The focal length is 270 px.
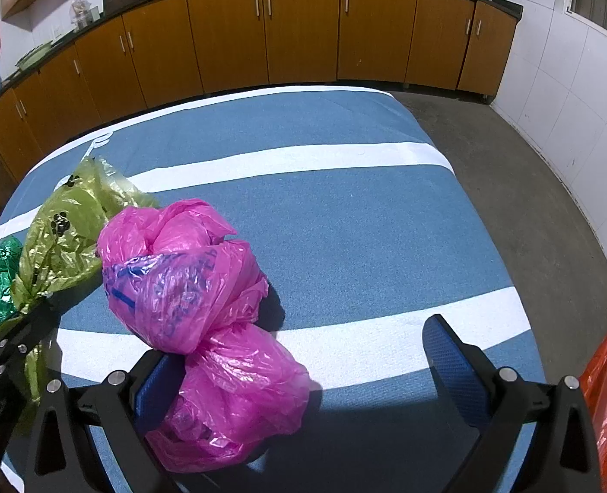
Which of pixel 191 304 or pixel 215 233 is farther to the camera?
pixel 215 233

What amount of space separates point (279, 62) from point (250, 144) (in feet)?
4.439

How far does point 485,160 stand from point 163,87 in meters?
1.773

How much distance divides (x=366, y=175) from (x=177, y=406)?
0.166 metres

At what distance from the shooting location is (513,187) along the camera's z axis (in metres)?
0.902

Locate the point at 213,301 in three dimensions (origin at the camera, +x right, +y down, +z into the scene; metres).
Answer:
(-0.029, 0.018, 0.080)

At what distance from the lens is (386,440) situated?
0.084 m

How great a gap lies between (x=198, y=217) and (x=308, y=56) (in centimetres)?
146.7

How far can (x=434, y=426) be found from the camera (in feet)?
0.278

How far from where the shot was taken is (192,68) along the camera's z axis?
1128mm

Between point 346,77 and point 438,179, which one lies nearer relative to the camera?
point 438,179

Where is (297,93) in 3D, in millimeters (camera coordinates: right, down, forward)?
(-8, -161, 248)

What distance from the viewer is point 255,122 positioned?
0.214 metres

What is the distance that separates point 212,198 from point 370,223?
0.099 metres

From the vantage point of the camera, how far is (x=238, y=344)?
81 millimetres

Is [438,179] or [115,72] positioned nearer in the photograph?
[438,179]

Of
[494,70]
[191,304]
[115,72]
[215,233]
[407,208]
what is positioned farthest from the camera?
[494,70]

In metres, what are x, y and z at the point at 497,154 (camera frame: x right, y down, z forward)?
(0.988, -0.475, 1.038)

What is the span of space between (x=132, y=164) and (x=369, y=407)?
0.819ft

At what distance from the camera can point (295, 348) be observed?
0.110 m

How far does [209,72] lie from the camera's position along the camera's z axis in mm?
1173

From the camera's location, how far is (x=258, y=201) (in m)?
0.159

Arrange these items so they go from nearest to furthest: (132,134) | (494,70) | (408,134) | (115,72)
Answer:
(408,134), (132,134), (115,72), (494,70)
